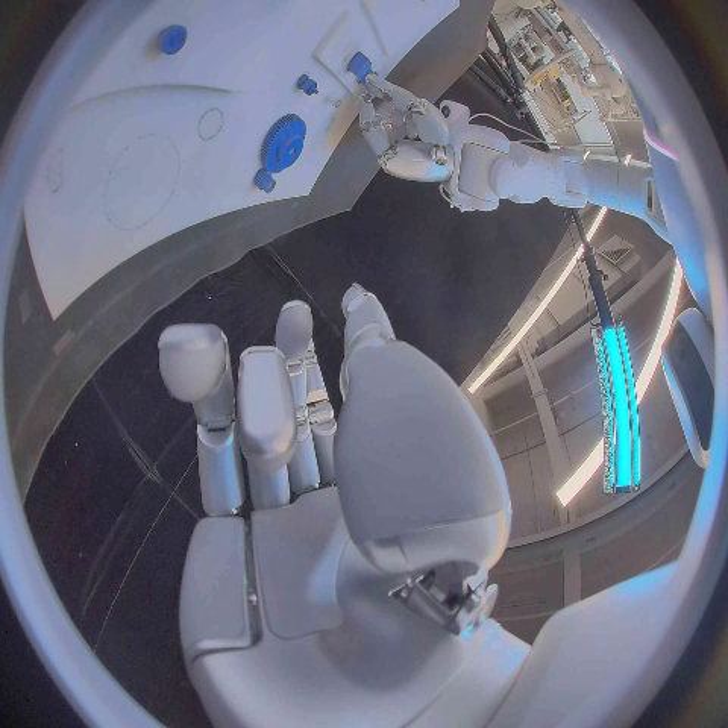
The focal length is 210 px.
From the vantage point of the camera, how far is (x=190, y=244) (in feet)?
0.53

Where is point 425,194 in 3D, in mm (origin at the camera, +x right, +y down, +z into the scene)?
(317, -633, 807)

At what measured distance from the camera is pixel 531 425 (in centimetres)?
212.3

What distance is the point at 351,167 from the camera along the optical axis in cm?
38.3

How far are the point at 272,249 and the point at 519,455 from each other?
3145mm

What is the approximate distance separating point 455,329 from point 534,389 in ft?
6.01

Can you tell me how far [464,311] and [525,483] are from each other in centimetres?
222.2

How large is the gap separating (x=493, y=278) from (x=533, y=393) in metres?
1.76

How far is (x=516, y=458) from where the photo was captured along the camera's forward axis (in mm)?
2117

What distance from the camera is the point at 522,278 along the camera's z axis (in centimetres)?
100.7

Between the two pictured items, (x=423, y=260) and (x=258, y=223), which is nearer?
(x=258, y=223)

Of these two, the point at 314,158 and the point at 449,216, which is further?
the point at 449,216

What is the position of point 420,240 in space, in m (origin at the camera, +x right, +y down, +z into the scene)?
(0.308, -0.481, 0.904)

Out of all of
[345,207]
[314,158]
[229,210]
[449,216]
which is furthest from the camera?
[449,216]

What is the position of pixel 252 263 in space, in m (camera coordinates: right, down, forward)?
(-0.427, -0.328, 0.734)

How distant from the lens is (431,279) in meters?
0.99

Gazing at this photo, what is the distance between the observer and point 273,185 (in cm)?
18.5

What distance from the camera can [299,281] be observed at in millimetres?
896

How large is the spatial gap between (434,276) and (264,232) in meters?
0.90

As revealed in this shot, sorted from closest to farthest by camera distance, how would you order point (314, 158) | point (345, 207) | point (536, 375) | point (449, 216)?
point (314, 158)
point (345, 207)
point (449, 216)
point (536, 375)

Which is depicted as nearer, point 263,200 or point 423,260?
point 263,200

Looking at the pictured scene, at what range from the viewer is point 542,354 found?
7.047ft

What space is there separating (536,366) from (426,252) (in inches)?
97.48
